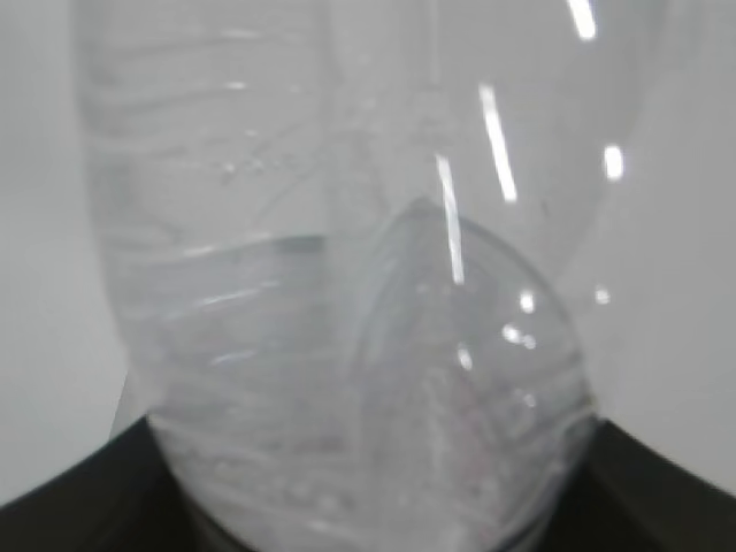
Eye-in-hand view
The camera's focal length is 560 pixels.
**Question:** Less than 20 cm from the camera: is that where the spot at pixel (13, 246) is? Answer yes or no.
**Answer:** no

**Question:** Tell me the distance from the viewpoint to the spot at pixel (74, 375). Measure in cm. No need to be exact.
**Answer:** about 41 cm

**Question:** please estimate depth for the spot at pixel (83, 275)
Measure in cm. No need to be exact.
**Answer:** about 42 cm

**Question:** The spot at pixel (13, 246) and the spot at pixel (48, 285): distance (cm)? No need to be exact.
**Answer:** about 4 cm

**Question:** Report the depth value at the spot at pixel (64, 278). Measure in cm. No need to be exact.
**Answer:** about 40 cm

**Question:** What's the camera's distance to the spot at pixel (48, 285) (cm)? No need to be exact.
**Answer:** about 39 cm

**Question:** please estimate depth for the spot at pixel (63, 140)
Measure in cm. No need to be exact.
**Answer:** about 40 cm

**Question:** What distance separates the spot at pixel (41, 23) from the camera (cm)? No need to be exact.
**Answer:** about 37 cm

